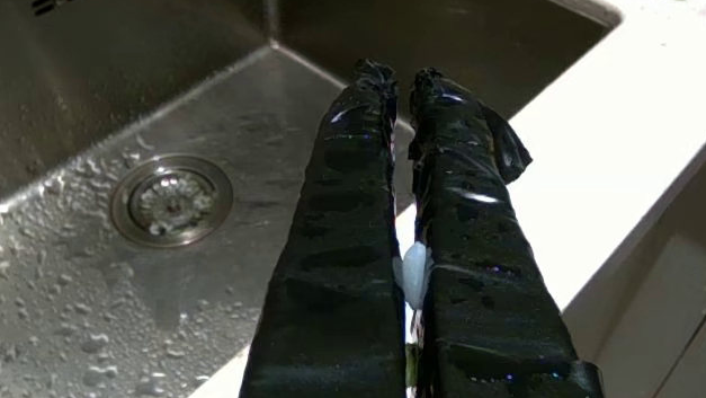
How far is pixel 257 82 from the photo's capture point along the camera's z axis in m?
0.754

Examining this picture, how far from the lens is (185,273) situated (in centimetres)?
59.4

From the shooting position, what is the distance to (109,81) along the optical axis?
0.658m

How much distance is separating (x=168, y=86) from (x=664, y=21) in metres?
0.447

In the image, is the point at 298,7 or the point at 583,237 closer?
the point at 583,237

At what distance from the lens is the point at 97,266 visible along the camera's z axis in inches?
23.25

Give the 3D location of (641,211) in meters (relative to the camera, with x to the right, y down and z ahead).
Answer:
(0.155, 0.006, 0.402)

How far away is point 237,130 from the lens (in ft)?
2.323

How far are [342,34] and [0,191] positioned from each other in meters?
0.353

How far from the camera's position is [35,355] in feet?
1.741

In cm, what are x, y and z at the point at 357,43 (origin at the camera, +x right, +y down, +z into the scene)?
(0.4, -15.6, 72.3)

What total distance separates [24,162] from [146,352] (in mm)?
217

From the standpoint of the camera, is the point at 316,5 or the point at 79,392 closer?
the point at 79,392

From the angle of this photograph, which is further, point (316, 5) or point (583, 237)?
point (316, 5)

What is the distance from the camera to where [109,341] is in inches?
21.42

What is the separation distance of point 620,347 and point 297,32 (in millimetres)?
453

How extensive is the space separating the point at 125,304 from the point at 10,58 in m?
0.220

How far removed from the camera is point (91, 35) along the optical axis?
622 millimetres

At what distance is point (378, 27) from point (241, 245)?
248 millimetres

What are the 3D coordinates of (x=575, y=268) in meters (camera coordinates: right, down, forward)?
(0.111, 0.034, 0.373)

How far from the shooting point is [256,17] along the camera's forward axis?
29.82 inches
